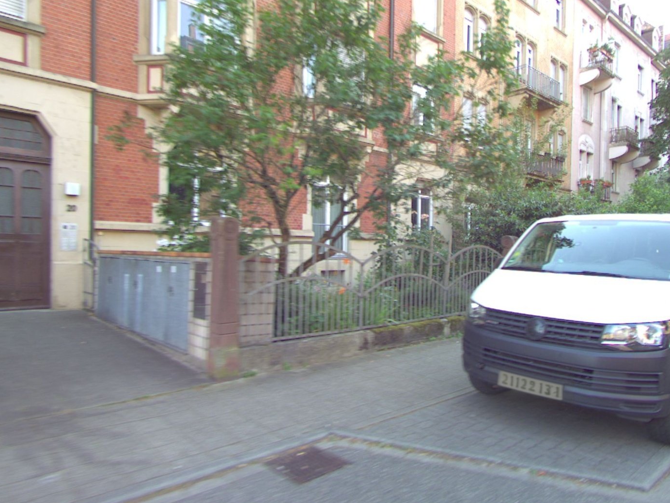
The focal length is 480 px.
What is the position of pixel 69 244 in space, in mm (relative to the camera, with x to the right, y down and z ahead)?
(-5335, -127, 9657)

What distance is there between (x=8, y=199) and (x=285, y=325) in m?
6.44

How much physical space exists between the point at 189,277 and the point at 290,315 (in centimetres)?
166

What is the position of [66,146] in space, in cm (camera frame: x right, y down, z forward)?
(-534, -200, 958)

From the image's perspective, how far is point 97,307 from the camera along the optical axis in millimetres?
8880

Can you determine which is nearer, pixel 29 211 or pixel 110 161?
pixel 29 211

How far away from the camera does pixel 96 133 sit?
10.1 metres

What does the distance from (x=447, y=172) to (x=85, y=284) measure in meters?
7.52

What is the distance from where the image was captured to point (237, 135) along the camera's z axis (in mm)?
6092

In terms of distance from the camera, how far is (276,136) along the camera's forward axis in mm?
5045

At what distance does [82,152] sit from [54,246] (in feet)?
6.28

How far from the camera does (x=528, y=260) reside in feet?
17.2

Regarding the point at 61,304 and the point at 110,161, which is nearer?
the point at 61,304

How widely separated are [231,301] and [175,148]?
2023 millimetres

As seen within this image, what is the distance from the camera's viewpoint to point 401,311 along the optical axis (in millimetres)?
8370

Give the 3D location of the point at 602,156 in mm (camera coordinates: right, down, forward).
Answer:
(15786, -5345, 28424)

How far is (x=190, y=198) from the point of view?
6507 mm

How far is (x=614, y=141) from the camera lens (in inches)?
1134

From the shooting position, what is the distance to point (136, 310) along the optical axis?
7.31 m

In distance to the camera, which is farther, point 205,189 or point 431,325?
point 431,325

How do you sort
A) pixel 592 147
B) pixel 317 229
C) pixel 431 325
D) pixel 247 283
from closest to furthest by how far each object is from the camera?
pixel 247 283, pixel 431 325, pixel 317 229, pixel 592 147

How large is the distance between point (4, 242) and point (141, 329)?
409cm

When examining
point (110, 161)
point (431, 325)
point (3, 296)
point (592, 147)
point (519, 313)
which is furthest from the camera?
point (592, 147)
